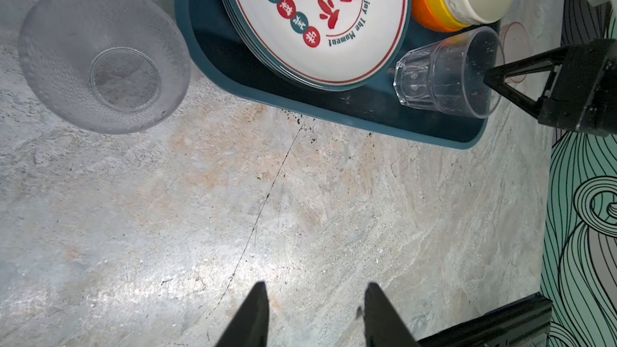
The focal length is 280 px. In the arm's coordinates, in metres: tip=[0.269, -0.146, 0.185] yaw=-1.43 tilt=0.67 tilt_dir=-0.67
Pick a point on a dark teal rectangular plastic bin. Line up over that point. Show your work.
Dark teal rectangular plastic bin: pixel (366, 107)
Spot straight below the gripper: (213, 194)
Offset right in the image ≈ 0.173 m
Offset up in the image ≈ 0.080 m
Image right, in the arm's axes = (cos(yaw), sin(yaw)) = (cos(-1.43), sin(-1.43)) = (0.140, -0.990)
Image up, in the arm's axes = (-sin(yaw), cos(yaw)) = (0.990, 0.140)
Move = offset right * image right + offset up * image up = 0.173 * (0.140, -0.990) + 0.080 * (0.990, 0.140) = (0.103, -0.160) m
Goal = tip + move = (0.269, -0.146) + (0.103, -0.160) = (0.372, -0.306) m
Length of the move = sqrt(0.103^2 + (-0.160)^2) = 0.190 m
Lined up to begin with (within 0.02 m)? 0.190 >= 0.02, so no
